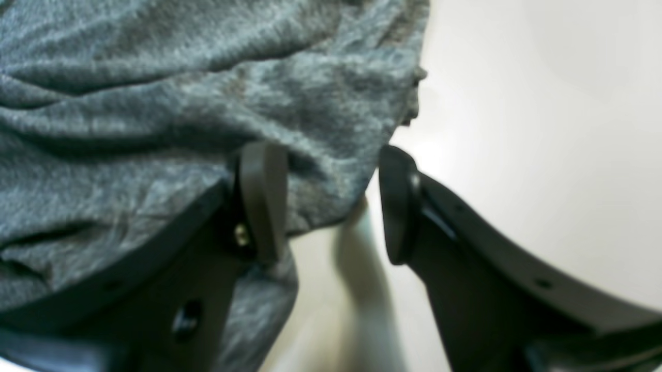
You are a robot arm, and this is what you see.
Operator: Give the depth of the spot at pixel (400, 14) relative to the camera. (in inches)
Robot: About 6 in
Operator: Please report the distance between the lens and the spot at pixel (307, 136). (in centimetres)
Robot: About 12 cm
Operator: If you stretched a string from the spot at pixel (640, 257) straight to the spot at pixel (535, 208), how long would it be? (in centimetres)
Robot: About 5 cm
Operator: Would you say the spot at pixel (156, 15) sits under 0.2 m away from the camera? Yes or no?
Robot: Yes
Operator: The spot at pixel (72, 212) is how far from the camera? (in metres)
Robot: About 0.11 m
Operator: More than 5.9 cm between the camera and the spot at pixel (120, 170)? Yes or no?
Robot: Yes
